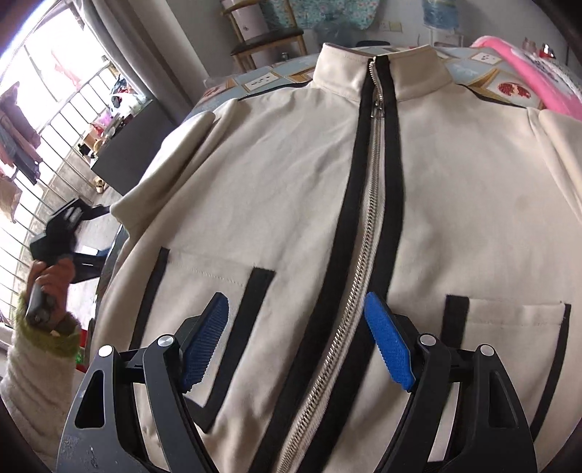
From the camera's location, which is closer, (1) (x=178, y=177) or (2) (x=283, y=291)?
(2) (x=283, y=291)

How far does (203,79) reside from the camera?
3.818ft

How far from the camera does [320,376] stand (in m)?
0.096

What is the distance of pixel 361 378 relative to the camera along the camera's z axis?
0.090 metres

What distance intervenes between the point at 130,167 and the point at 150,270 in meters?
1.303

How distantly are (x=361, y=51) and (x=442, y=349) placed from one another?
28.3cm

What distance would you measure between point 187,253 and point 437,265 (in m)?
0.171

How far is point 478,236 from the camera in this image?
10.2 cm

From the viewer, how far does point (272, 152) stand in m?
0.179

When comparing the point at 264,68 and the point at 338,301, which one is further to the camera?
the point at 264,68

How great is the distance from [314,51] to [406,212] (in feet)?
5.876

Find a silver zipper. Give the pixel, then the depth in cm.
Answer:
(368, 233), 12.6 cm

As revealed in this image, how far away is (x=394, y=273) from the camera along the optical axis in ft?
0.368

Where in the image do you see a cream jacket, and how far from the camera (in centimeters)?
[291,189], 15.3 centimeters

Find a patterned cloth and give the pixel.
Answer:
[509, 87]

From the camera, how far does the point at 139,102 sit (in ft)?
3.000

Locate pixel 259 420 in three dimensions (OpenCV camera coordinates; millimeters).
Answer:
(-20, 96, 88)

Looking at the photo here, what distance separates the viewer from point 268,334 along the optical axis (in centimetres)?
11.3

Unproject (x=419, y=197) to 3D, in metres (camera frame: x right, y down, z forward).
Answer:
(0.079, -0.027, 0.126)

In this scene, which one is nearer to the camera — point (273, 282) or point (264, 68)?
point (273, 282)
